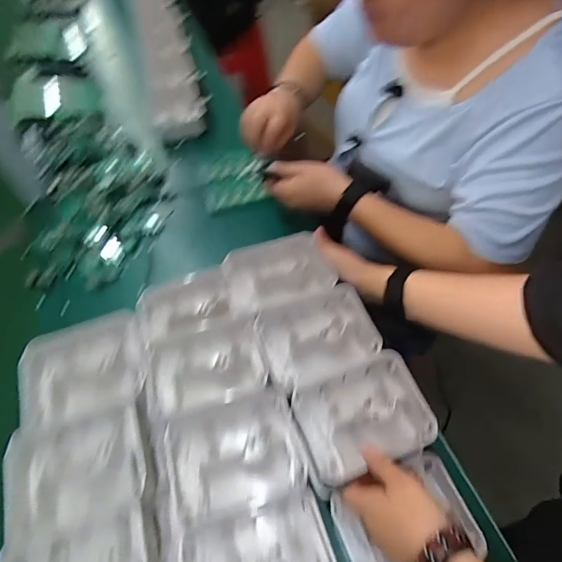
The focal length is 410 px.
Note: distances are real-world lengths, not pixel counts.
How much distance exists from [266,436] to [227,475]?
0.05 metres

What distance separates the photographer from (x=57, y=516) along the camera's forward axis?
1.266ft

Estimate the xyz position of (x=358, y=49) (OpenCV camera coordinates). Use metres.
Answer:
(0.145, -0.435, 0.762)

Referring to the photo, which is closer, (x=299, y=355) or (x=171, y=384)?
(x=171, y=384)

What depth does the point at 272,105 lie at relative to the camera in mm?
642

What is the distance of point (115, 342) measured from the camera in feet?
1.56

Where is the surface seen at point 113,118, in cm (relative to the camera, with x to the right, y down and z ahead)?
(-38.3, -37.1, 91.6)

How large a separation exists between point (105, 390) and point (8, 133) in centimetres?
49.8

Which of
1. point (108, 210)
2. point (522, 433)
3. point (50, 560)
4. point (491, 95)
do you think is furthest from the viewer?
point (522, 433)

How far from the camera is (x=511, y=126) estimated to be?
1.615 feet

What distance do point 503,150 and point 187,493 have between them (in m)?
0.53

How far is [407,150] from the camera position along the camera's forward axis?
59.4 centimetres

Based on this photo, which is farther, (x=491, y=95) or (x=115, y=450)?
(x=491, y=95)

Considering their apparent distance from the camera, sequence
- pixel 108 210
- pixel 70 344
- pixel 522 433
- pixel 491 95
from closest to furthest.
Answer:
pixel 70 344 → pixel 491 95 → pixel 108 210 → pixel 522 433

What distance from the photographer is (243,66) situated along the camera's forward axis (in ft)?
5.80

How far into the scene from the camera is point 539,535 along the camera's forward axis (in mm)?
468

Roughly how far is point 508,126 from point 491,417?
55.3cm

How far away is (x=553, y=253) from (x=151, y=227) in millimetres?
1051

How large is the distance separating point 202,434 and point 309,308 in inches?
7.56

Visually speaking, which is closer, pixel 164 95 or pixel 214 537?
pixel 214 537

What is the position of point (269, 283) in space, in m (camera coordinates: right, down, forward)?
(-0.015, 0.004, 0.534)

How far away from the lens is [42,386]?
434 millimetres

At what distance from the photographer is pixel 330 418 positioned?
444 millimetres
